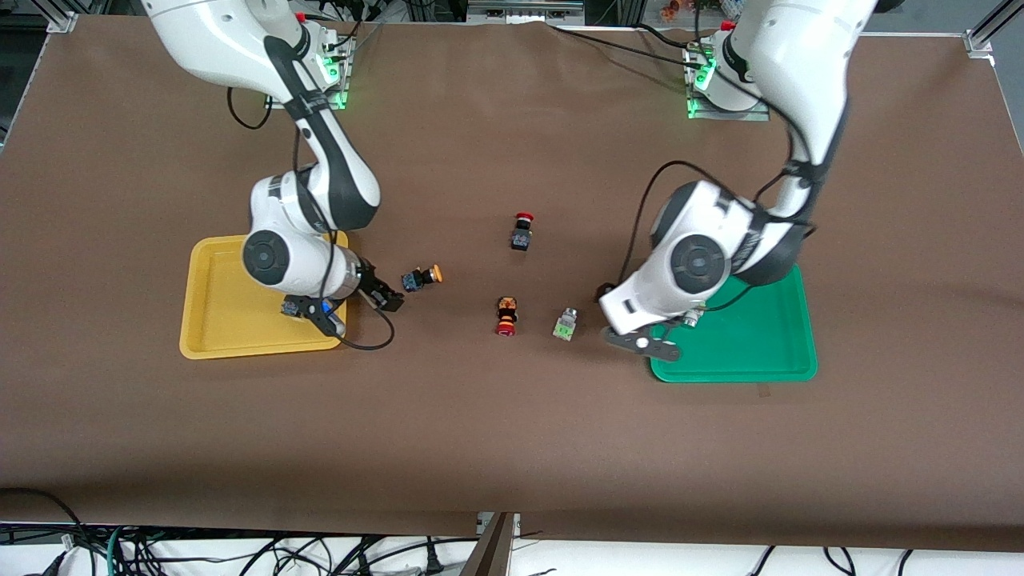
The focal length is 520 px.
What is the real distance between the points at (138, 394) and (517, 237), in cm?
82.6
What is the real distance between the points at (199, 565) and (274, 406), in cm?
29.8
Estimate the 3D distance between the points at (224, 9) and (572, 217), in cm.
74.4
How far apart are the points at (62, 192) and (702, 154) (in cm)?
146.4
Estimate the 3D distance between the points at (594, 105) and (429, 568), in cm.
104.8
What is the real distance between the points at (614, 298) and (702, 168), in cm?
60.7
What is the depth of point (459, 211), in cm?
116.4
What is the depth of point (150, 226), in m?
1.15
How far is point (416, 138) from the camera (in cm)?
122.6
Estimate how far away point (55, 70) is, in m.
1.29
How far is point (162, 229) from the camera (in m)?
1.15
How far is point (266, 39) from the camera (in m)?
0.63
